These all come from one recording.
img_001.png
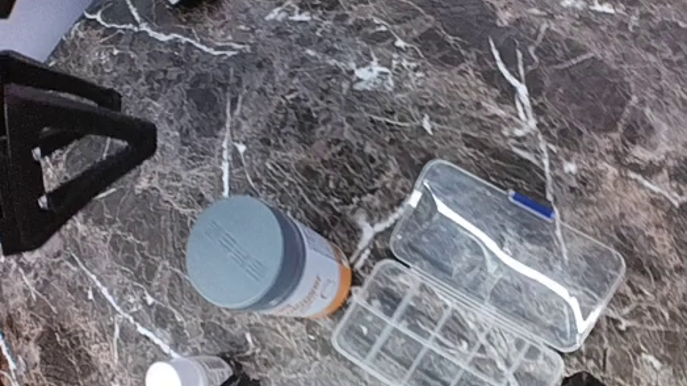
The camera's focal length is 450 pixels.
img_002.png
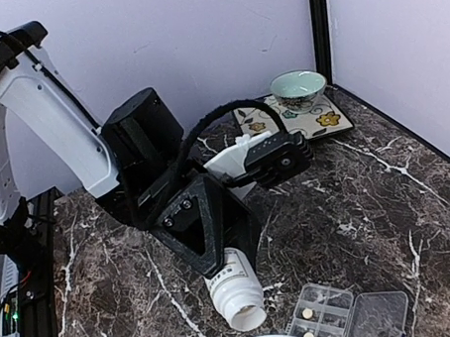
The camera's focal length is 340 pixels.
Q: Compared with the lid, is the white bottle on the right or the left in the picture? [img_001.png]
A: left
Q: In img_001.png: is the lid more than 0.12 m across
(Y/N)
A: N
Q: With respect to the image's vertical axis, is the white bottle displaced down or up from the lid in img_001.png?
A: down
